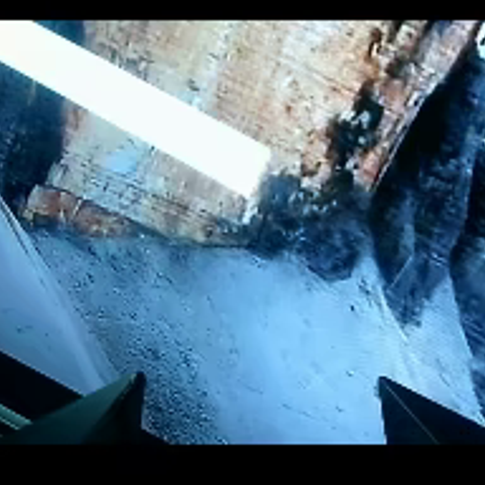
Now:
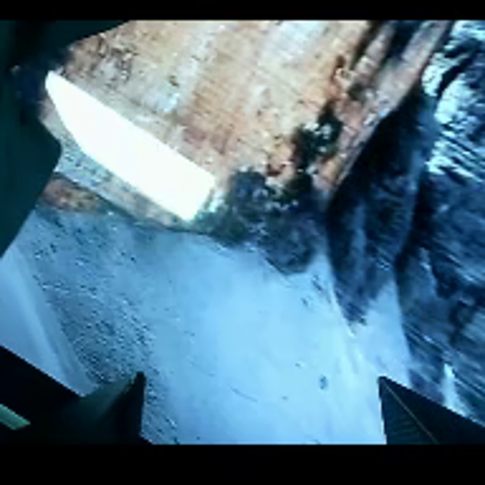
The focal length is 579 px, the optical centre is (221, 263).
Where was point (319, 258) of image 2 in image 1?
[365, 261]
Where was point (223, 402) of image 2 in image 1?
[274, 419]
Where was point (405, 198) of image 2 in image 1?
[459, 183]
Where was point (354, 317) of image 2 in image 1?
[408, 319]
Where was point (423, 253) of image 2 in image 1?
[482, 244]
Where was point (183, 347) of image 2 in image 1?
[225, 364]
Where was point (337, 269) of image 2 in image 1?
[385, 270]
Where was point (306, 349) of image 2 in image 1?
[358, 359]
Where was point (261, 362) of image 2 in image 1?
[310, 375]
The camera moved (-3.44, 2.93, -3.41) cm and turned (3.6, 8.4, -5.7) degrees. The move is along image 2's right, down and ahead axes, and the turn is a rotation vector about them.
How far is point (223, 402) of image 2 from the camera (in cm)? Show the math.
In image 1: (274, 419)
Lens distortion: small
Corrected for the turn = (274, 419) rotated by (-3.6, -8.4, 5.7) degrees = (171, 459)
Disparity in y = 459 − 402 = 57 px
Pixels from centre = 459 − 263 = 196 px
Depth = (focal length × move down − pixels from centre × move ahead) / disparity = (579 × 2.93 − 196 × (-3.41)) / 57 = (1696.47 − (-668.36)) / 57 = 2364.83 / 57 = 41.5 cm
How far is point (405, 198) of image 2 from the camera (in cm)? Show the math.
In image 1: (459, 183)
Lens distortion: small
Corrected for the turn = (459, 183) rotated by (-3.6, -8.4, 5.7) degrees = (368, 241)
Disparity in y = 241 − 198 = 43 px
Pixels from centre = 241 − 263 = -22 px
Depth = (focal length × move down − pixels from centre × move ahead) / disparity = (579 × 2.93 − (-22) × (-3.41)) / 43 = (1696.47 − 75.02) / 43 = 1621.45 / 43 = 37.7 cm
